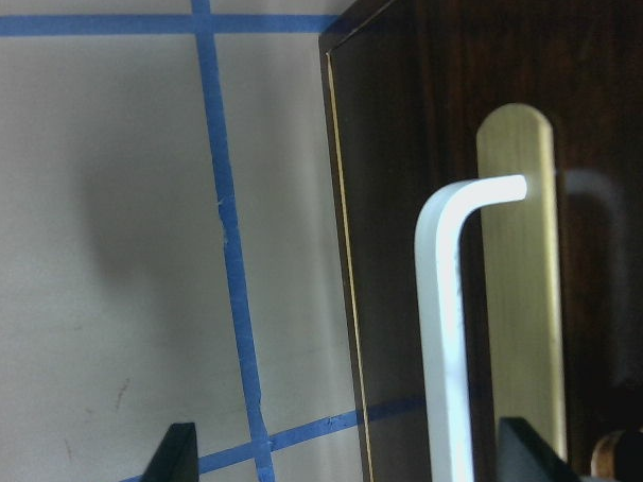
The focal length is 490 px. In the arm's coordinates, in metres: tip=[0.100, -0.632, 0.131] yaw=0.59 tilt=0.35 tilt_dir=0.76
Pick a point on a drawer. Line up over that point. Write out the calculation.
Drawer: at (399, 157)
Going straight down, the gripper lands at: (252, 343)
Error right in the image: about 0.049 m
Error up in the image: about 0.096 m
Image right, in the arm's axes = (cos(yaw), sin(yaw)) = (cos(0.59), sin(0.59)) = (0.831, 0.556)
Image up, in the arm's axes = (-sin(yaw), cos(yaw)) = (-0.556, 0.831)
Move = error right * image right + error up * image up = 0.049 * (0.831, 0.556) + 0.096 * (-0.556, 0.831) = (-0.013, 0.107) m
Goal = tip + move = (0.100, -0.632) + (-0.013, 0.107) = (0.087, -0.525) m
Distance to move = sqrt((-0.013)^2 + 0.107^2) = 0.108 m
Lined up to begin with (within 0.02 m)? 0.108 >= 0.02, so no
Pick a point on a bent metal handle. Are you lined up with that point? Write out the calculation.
Bent metal handle: at (442, 369)
Going straight down, the gripper lands at: (252, 343)
Error right in the image: about 0.021 m
Error up in the image: about 0.024 m (measured in the arm's xy plane; from this camera angle, the point appears below the landing spot)
Image right, in the arm's axes = (cos(yaw), sin(yaw)) = (cos(0.59), sin(0.59)) = (0.831, 0.556)
Image up, in the arm's axes = (-sin(yaw), cos(yaw)) = (-0.556, 0.831)
Move = error right * image right + error up * image up = 0.021 * (0.831, 0.556) + 0.024 * (-0.556, 0.831) = (0.004, 0.032) m
Goal = tip + move = (0.100, -0.632) + (0.004, 0.032) = (0.104, -0.600) m
Distance to move = sqrt(0.004^2 + 0.032^2) = 0.032 m
Lined up (within 0.02 m)? 0.032 >= 0.02, so no
